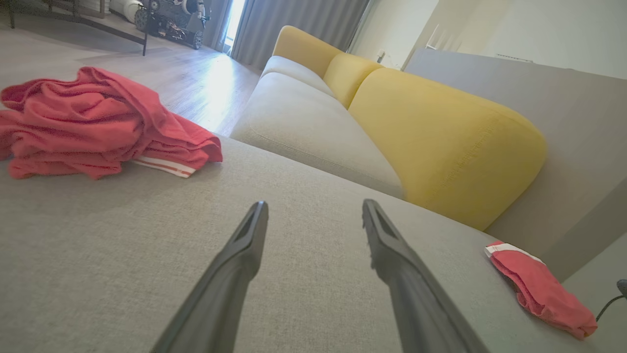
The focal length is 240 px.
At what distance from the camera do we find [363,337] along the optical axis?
0.723 feet

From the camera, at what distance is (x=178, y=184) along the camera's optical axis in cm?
27.9

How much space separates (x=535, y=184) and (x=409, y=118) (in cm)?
47.3

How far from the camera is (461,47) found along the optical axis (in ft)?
5.440

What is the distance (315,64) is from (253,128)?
2377 mm

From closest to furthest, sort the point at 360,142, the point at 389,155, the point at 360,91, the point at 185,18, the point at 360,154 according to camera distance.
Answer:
the point at 360,154
the point at 360,142
the point at 389,155
the point at 360,91
the point at 185,18

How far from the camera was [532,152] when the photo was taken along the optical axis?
67.3cm

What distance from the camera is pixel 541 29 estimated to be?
1.152 metres

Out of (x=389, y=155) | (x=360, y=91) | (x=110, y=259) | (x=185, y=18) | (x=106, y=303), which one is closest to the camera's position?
(x=106, y=303)

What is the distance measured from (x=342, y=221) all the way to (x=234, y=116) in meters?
1.446

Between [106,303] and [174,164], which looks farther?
[174,164]

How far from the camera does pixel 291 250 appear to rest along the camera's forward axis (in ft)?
0.874

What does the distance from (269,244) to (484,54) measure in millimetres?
1865

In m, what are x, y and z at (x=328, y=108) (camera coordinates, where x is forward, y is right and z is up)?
(1.150, 0.074, 0.380)

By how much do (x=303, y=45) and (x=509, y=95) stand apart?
2254mm

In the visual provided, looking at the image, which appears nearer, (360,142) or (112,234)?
(112,234)

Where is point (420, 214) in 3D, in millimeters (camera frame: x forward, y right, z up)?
(509, 227, -59)

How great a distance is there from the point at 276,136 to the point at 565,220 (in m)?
0.849

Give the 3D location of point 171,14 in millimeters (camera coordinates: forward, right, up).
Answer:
(2548, -1564, 1907)

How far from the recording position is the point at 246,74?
2767 millimetres

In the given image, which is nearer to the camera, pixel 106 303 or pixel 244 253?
pixel 244 253

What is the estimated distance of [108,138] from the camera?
211mm

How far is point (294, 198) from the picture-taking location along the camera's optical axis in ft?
1.153
